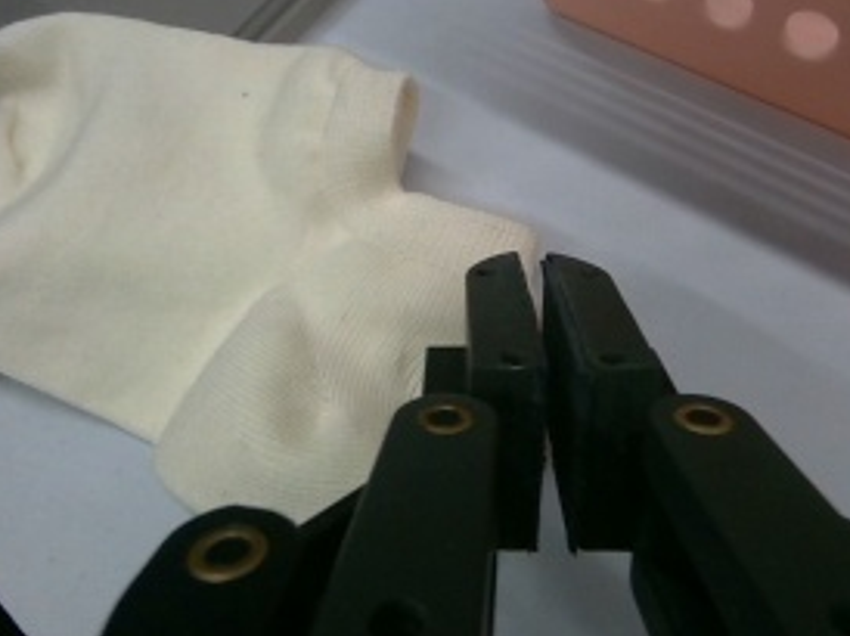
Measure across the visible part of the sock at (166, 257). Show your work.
Physical size ~ 8.1 cm
Edge pixels: (77, 405), (293, 47)
Apparent size = sqrt((293 - 77)**2 + (405 - 47)**2) = 418 px
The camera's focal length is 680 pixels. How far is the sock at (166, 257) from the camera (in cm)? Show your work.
Depth = focal length * physical size / apparent size = 680 * 8.1 / 418 = 13.2 cm
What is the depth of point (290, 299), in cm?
11.6
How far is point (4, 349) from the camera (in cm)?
12.5
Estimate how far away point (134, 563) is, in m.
0.11
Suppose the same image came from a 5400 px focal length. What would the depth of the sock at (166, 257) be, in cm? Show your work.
Depth = focal length * physical size / apparent size = 5400 * 8.1 / 418 = 104.6 cm
